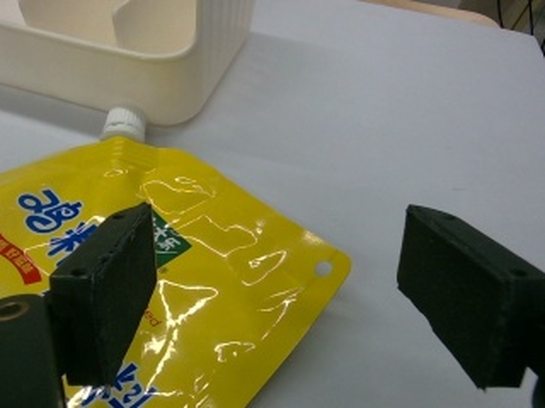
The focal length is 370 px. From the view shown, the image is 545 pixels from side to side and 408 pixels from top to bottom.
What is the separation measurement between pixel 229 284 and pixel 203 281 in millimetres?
10

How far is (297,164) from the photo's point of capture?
0.20 meters

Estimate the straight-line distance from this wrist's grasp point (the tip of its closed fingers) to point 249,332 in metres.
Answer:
0.04

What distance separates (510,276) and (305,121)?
0.17 meters

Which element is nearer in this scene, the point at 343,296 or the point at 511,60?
the point at 343,296

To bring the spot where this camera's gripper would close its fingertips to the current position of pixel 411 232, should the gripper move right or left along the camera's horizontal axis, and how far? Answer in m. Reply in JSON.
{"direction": "right", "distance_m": 0.034}

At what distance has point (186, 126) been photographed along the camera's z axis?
21.0 cm

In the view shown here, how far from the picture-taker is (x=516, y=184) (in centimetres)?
21.2

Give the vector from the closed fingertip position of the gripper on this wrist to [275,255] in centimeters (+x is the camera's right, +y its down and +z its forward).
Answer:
(0.0, 1.4, 3.6)

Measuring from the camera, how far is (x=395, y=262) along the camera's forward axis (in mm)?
172

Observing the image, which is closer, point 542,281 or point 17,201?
point 542,281

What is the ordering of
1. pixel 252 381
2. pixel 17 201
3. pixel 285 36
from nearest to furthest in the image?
pixel 252 381
pixel 17 201
pixel 285 36

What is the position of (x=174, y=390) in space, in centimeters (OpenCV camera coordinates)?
(-3.2, 6.2, 12.0)

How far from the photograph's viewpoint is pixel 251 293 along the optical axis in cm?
14.1

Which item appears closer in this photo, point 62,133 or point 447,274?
point 447,274

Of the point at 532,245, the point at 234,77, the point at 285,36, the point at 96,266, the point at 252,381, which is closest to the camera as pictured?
the point at 96,266

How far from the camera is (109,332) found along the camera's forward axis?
68 millimetres

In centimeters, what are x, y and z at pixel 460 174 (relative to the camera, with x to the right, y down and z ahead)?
(10.4, -1.7, 21.2)

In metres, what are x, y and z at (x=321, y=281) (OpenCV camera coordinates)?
(0.017, 0.028, 0.137)

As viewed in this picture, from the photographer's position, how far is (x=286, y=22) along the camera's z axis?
0.30 metres

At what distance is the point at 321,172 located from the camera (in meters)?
0.20

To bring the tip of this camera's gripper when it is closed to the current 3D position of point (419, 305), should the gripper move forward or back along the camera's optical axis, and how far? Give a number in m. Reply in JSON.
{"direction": "back", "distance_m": 0.020}

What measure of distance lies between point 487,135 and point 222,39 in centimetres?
17.1

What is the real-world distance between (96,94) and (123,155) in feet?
0.15

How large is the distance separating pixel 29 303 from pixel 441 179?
7.90 inches

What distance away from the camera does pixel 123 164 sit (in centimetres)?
17.0

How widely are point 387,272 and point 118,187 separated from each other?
127mm
